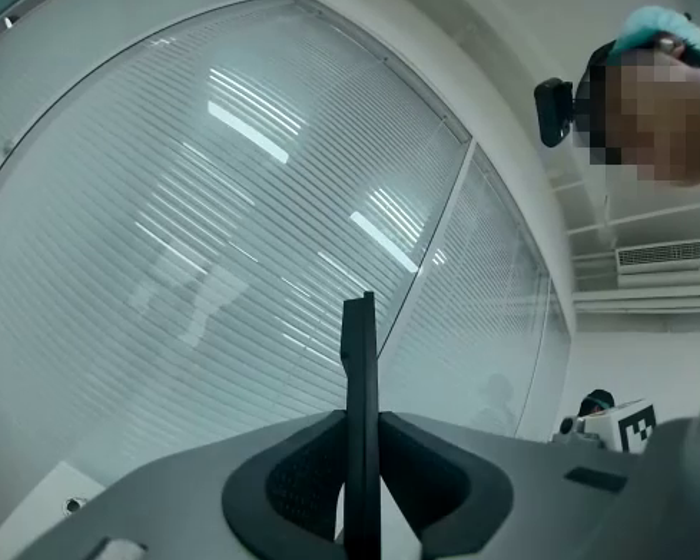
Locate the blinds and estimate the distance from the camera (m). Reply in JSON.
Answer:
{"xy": [211, 229], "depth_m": 0.378}

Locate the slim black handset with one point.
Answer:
(358, 373)

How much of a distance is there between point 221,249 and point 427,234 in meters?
0.56

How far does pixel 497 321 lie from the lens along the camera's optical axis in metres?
0.78

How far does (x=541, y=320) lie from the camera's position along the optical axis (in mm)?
1038

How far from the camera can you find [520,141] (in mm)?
1272

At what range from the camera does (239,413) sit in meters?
0.35

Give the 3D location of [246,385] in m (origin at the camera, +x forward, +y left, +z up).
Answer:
(0.370, 0.205, -0.204)

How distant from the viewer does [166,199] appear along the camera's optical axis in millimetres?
340

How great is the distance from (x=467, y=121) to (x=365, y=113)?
2.172ft

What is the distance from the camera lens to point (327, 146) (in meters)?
0.53

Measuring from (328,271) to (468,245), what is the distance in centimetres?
56.5

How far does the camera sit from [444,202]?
28.19 inches

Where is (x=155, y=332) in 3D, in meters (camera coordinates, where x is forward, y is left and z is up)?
(0.306, 0.352, -0.084)

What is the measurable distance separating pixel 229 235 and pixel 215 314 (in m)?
0.15

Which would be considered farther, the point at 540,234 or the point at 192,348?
the point at 540,234

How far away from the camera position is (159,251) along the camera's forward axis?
0.33 m

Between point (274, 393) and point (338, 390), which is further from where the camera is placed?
point (338, 390)

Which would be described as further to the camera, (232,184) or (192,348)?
(232,184)
